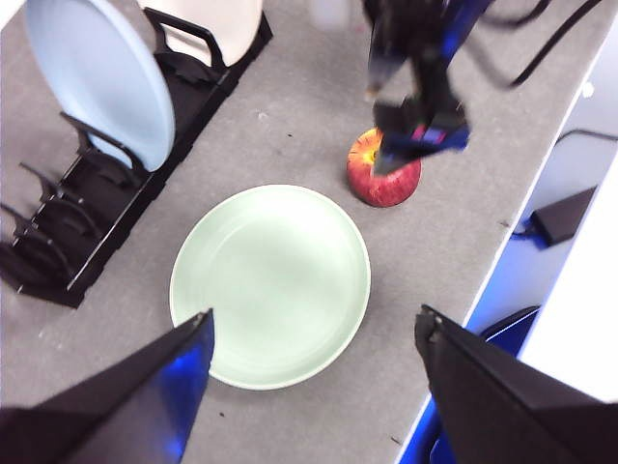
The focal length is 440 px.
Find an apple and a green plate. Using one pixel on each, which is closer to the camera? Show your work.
Apple: at (380, 190), depth ~ 39.8 cm
Green plate: at (275, 258), depth ~ 44.7 cm
Compare the depths: 39.8 < 44.7
Closer: apple
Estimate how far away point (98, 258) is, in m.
0.479
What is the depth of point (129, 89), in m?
0.441
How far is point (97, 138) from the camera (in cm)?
50.3
